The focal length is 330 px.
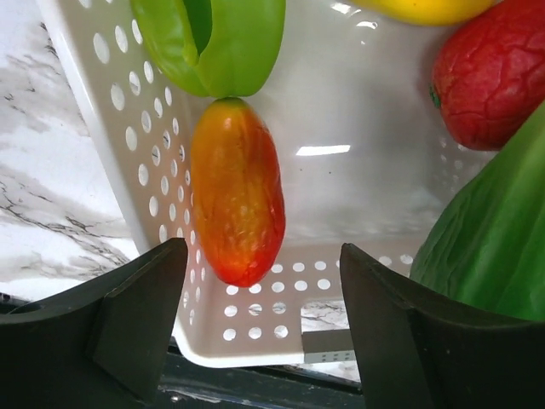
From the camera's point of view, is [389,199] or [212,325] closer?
[212,325]

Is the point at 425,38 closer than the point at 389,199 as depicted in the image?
Yes

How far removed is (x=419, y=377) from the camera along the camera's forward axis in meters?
0.066

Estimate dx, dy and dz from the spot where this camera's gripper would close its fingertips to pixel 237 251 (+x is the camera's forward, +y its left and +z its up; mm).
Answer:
(17, 12, -3)

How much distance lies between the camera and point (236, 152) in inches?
5.67

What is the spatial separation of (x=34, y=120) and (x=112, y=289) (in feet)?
0.501

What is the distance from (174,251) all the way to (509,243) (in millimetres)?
122

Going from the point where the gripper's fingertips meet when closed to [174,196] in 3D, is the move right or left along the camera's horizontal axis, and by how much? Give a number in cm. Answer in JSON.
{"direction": "left", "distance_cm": 4.2}

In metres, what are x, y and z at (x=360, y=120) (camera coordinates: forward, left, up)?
(0.191, -0.049, 0.051)

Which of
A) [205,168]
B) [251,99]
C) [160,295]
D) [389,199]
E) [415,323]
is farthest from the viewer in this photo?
[389,199]

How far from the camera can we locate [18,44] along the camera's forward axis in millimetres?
164

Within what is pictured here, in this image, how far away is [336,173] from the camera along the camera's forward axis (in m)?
0.211

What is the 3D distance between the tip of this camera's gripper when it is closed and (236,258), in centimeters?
2.5

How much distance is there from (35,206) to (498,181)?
26.2 centimetres

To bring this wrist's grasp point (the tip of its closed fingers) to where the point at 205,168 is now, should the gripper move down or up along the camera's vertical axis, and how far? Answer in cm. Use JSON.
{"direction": "up", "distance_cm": 3.7}

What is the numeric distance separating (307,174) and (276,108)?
0.152ft

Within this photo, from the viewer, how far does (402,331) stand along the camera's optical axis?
2.93 inches

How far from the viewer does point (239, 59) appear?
12.9 cm

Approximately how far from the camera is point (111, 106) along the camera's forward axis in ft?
0.358

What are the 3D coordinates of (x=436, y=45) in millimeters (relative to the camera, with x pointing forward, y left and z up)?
(168, -83, 83)

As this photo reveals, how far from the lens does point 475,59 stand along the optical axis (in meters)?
0.130

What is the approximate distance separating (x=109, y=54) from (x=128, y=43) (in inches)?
0.62

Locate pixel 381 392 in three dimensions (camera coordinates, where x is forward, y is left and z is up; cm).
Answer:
(8.8, -2.9, -4.9)

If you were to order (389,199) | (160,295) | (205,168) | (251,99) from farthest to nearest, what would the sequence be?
(389,199) → (251,99) → (205,168) → (160,295)

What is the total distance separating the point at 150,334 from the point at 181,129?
10.9 cm

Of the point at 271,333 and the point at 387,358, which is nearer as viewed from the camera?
the point at 387,358

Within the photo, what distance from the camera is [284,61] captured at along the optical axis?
17.2 cm
